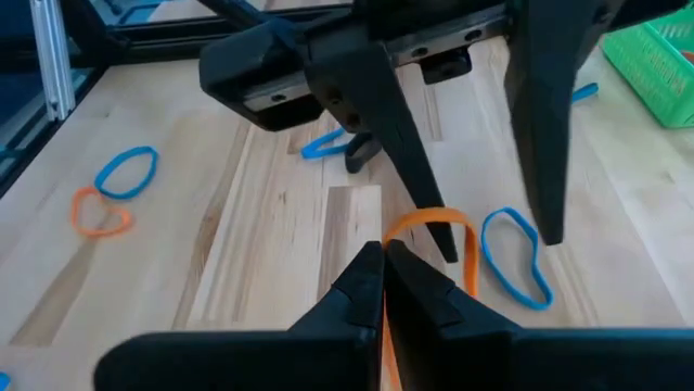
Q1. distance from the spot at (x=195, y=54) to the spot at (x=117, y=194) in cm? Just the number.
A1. 22.5

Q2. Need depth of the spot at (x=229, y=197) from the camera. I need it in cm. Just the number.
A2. 30.3

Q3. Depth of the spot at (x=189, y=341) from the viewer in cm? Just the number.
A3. 3.4

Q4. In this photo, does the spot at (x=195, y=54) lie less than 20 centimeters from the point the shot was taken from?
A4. no

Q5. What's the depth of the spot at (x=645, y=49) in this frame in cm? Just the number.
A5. 30.1

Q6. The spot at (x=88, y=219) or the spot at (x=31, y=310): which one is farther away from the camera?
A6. spot at (x=88, y=219)

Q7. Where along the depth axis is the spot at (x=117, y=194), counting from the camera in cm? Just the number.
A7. 31.6

